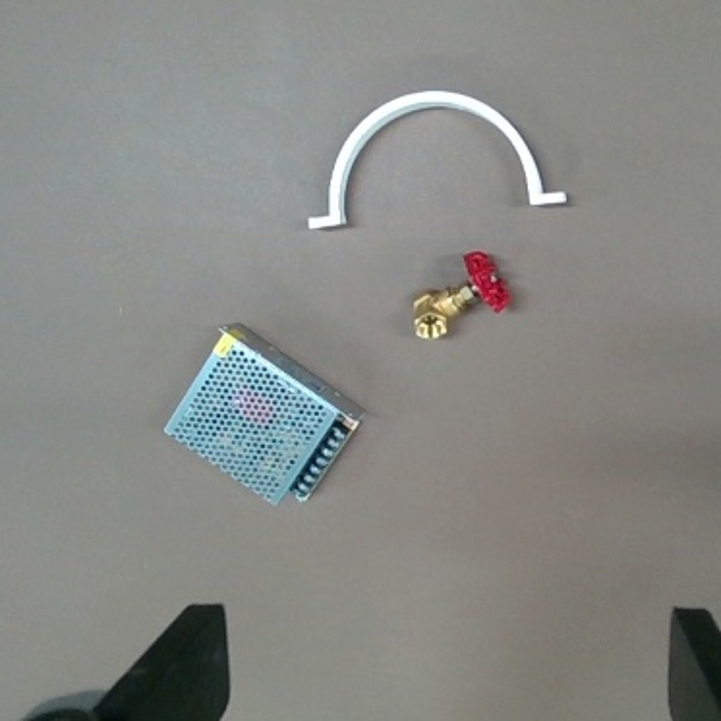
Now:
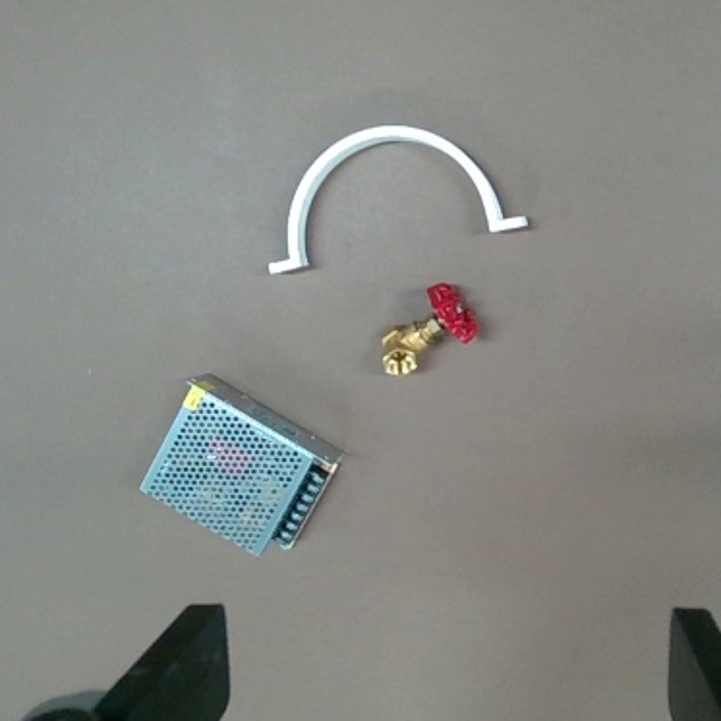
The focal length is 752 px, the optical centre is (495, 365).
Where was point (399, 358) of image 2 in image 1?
[429, 322]
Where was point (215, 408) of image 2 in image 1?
[244, 357]
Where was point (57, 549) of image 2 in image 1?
[75, 484]
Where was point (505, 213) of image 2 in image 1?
[545, 187]
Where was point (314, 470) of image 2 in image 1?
[336, 426]
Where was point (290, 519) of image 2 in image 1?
[309, 471]
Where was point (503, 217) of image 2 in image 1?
[543, 191]
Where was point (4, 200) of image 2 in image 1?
[49, 134]
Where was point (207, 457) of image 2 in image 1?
[233, 404]
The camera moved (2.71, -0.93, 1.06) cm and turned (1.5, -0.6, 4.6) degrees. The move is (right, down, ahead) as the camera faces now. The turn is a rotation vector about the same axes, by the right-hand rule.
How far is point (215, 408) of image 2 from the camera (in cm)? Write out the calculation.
Match in image 1: (244, 357)
Lens distortion: small
Without the rotation = (244, 357) rotated by (-1.5, 0.6, -4.6) degrees = (254, 396)
Shift in x = 254 - 215 = 39 px
Pixels from centre = 254 - 495 = -241 px
Depth = (focal length * move right - pixels from centre * move ahead) / shift = (752 * 2.71 - (-241) * 1.06) / 39 = (2037.92 - (-255.46)) / 39 = 2293.38 / 39 = 58.8 cm
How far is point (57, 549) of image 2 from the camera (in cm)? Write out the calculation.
Match in image 1: (75, 484)
Lens distortion: small
Without the rotation = (75, 484) rotated by (-1.5, 0.6, -4.6) degrees = (95, 537)
Shift in x = 95 - 57 = 38 px
Pixels from centre = 95 - 495 = -400 px
Depth = (focal length * move right - pixels from centre * move ahead) / shift = (752 * 2.71 - (-400) * 1.06) / 38 = (2037.92 - (-424)) / 38 = 2461.92 / 38 = 64.8 cm
